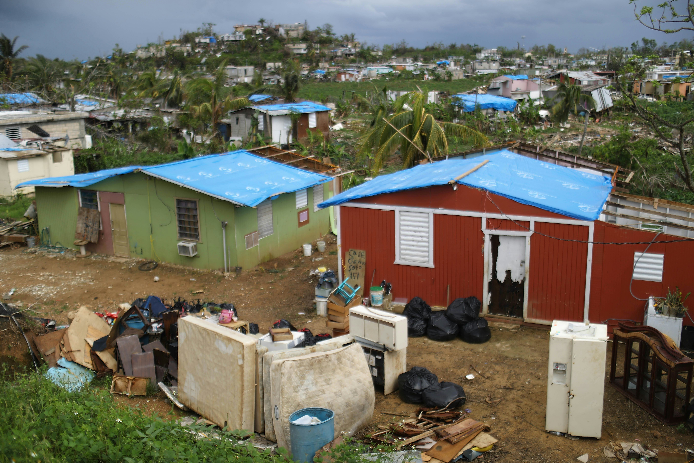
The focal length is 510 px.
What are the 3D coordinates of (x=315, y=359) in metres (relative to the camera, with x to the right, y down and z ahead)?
(-0.42, 1.68, 6.73)

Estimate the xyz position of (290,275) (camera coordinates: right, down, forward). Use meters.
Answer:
(-1.67, 1.32, 15.26)

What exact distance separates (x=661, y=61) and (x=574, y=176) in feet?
11.2

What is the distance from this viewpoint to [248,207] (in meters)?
15.1

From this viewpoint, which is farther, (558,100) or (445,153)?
(558,100)

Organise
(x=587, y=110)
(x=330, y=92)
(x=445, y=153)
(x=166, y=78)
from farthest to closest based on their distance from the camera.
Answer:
1. (x=330, y=92)
2. (x=166, y=78)
3. (x=587, y=110)
4. (x=445, y=153)

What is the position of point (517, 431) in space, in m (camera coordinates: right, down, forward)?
(2.36, 2.78, 7.13)

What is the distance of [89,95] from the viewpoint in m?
38.8

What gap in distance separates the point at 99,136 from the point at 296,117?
42.2 feet

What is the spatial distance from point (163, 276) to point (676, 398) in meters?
12.9

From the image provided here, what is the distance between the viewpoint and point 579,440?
6.84m

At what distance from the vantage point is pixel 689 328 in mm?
9461

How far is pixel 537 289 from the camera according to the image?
10.7 meters

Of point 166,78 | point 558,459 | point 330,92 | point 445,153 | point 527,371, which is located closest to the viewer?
point 558,459

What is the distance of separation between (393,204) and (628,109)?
5.41 m

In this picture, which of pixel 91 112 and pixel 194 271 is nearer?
pixel 194 271

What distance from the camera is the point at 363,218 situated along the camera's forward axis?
12344mm

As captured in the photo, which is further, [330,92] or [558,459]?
[330,92]

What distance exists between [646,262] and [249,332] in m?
7.71

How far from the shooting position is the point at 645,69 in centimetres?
925

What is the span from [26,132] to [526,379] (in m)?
27.5

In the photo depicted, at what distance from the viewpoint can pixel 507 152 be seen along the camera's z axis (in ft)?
49.6

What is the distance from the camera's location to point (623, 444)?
6.59 m
